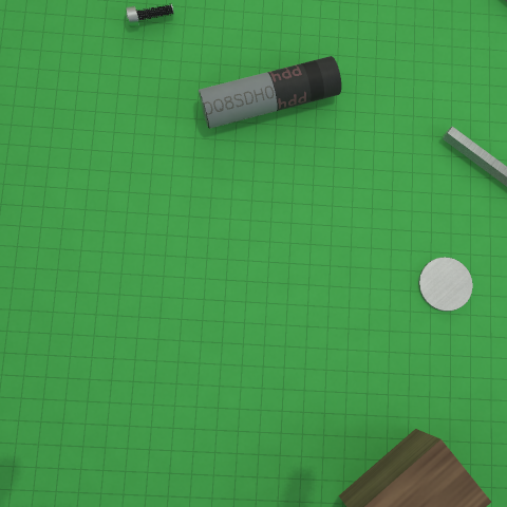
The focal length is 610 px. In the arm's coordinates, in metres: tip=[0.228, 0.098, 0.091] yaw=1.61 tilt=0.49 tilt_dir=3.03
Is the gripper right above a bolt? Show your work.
Bolt: pixel (146, 14)
Spot straight below the gripper: (250, 363)
Error right in the picture ~ -0.056 m
Error up in the picture ~ 0.163 m
Picture right, in the arm's axes = (cos(yaw), sin(yaw)) = (cos(1.61), sin(1.61)) = (-0.039, 0.999)
Picture up, in the arm's axes = (-sin(yaw), cos(yaw)) = (-0.999, -0.039)
Move = error right * picture right + error up * picture up = -0.056 * (-0.039, 0.999) + 0.163 * (-0.999, -0.039) = (-0.161, -0.062) m
New position = tip + move = (0.228, 0.098) + (-0.161, -0.062) = (0.067, 0.036) m
Distance to move = sqrt((-0.161)**2 + (-0.062)**2) = 0.173 m
Lined up (within 0.02 m)? 0.173 >= 0.02, so no
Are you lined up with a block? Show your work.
Block: pixel (416, 479)
Spot straight below the gripper: (250, 363)
Error right in the picture ~ 0.065 m
Error up in the picture ~ -0.042 m
Picture right, in the arm's axes = (cos(yaw), sin(yaw)) = (cos(1.61), sin(1.61)) = (-0.039, 0.999)
Picture up, in the arm's axes = (-sin(yaw), cos(yaw)) = (-0.999, -0.039)
Move = error right * picture right + error up * picture up = 0.065 * (-0.039, 0.999) + (-0.042) * (-0.999, -0.039) = (0.039, 0.067) m
New position = tip + move = (0.228, 0.098) + (0.039, 0.067) = (0.267, 0.165) m
Distance to move = sqrt(0.039**2 + 0.067**2) = 0.078 m
Lined up (within 0.02 m)? 0.078 >= 0.02, so no
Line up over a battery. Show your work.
Battery: pixel (270, 92)
Spot straight below the gripper: (250, 363)
Error right in the picture ~ 0.005 m
Error up in the picture ~ 0.123 m
Picture right, in the arm's axes = (cos(yaw), sin(yaw)) = (cos(1.61), sin(1.61)) = (-0.039, 0.999)
Picture up, in the arm's axes = (-sin(yaw), cos(yaw)) = (-0.999, -0.039)
Move = error right * picture right + error up * picture up = 0.005 * (-0.039, 0.999) + 0.123 * (-0.999, -0.039) = (-0.123, 0.000) m
New position = tip + move = (0.228, 0.098) + (-0.123, 0.000) = (0.105, 0.098) m
Distance to move = sqrt((-0.123)**2 + 0.000**2) = 0.123 m
Lined up before the move (within 0.02 m)? 0.123 >= 0.02, so no
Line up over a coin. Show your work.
Coin: pixel (445, 284)
Spot straight below the gripper: (250, 363)
Error right in the picture ~ 0.090 m
Error up in the picture ~ 0.040 m
Picture right, in the arm's axes = (cos(yaw), sin(yaw)) = (cos(1.61), sin(1.61)) = (-0.039, 0.999)
Picture up, in the arm's axes = (-sin(yaw), cos(yaw)) = (-0.999, -0.039)
Move = error right * picture right + error up * picture up = 0.090 * (-0.039, 0.999) + 0.040 * (-0.999, -0.039) = (-0.043, 0.088) m
New position = tip + move = (0.228, 0.098) + (-0.043, 0.088) = (0.185, 0.186) m
Distance to move = sqrt((-0.043)**2 + 0.088**2) = 0.098 m
Lined up before the move (within 0.02 m)? 0.098 >= 0.02, so no
